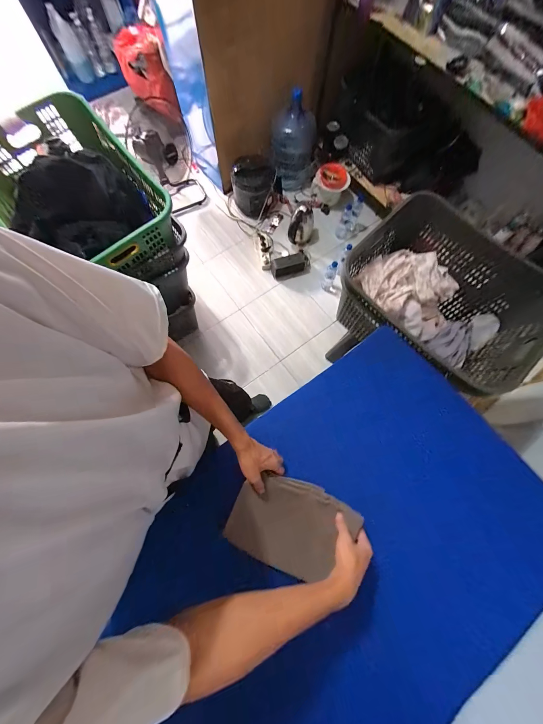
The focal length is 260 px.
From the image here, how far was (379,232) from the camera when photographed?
0.78 m

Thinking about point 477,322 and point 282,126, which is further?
point 282,126

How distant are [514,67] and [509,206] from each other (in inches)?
25.14

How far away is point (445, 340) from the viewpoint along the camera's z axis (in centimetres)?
89.7

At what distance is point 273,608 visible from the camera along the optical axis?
14.35 inches

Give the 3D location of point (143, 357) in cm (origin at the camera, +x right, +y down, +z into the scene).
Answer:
(-15.6, -0.6, 31.8)

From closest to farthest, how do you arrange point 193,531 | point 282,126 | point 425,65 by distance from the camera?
1. point 193,531
2. point 425,65
3. point 282,126

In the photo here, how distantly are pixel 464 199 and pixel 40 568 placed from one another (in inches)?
88.30

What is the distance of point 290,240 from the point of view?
1650mm

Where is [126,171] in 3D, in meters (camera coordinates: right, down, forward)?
(-0.461, -0.606, 0.830)

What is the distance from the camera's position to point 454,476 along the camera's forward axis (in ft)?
1.99

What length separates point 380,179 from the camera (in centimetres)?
166.7

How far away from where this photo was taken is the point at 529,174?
4.404ft

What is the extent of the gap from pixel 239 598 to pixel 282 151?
79.21 inches

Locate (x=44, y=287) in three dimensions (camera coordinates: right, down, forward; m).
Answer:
(-0.156, -0.051, 0.179)

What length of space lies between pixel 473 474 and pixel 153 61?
93.63 inches

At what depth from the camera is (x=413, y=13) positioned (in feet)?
3.46

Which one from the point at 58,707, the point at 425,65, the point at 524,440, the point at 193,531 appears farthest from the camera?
the point at 425,65

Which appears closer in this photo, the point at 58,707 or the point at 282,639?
the point at 58,707

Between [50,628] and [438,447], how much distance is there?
72.3cm

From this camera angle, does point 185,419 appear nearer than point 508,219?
Yes

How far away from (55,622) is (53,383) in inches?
7.61

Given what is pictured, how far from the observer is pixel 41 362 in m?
0.17
